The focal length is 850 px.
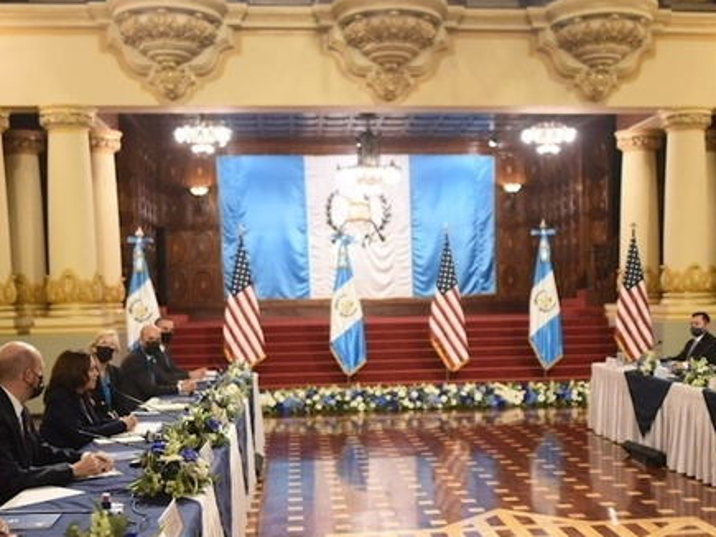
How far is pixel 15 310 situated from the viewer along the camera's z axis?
10.5 meters

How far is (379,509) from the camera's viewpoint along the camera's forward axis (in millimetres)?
6294

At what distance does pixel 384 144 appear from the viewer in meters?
17.3

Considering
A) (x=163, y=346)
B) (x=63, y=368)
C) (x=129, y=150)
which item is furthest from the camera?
(x=129, y=150)

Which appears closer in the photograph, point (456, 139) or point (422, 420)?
point (422, 420)

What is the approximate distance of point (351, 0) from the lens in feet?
33.4

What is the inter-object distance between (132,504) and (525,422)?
7.43 m

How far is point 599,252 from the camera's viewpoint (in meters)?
14.9

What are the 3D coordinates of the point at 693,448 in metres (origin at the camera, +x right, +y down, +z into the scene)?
(2.92, 1.56, 7.14)

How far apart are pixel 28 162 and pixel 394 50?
500 cm

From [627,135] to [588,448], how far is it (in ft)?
19.5

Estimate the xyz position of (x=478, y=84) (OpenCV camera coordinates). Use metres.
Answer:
(1.53, -2.32, 10.74)

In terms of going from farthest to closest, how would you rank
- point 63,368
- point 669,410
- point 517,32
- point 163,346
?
point 517,32
point 163,346
point 669,410
point 63,368

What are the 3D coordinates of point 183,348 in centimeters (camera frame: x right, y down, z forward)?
(-268, 124, 1320)

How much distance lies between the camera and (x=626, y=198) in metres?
12.9

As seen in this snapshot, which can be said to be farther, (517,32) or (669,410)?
(517,32)

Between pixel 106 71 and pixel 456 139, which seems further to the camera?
pixel 456 139

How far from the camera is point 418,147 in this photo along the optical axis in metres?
17.3

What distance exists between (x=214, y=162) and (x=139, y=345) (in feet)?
31.8

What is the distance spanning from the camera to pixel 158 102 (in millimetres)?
10472

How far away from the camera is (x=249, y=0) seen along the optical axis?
35.7 ft

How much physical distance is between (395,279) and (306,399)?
6.18 meters

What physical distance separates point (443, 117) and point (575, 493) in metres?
9.69
